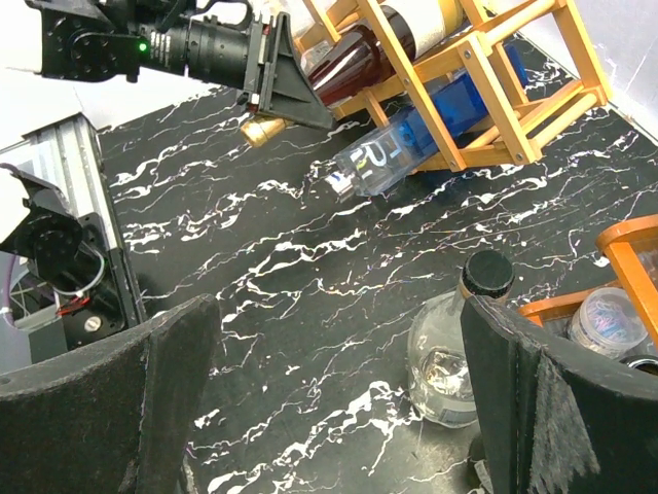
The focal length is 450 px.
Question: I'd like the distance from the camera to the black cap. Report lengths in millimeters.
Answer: ~247 millimeters

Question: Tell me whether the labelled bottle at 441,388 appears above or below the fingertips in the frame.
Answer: Below

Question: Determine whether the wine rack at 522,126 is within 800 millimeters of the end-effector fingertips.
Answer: Yes

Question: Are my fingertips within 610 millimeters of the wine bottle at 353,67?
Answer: Yes

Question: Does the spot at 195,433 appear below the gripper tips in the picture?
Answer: Yes

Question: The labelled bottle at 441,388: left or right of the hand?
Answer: Right

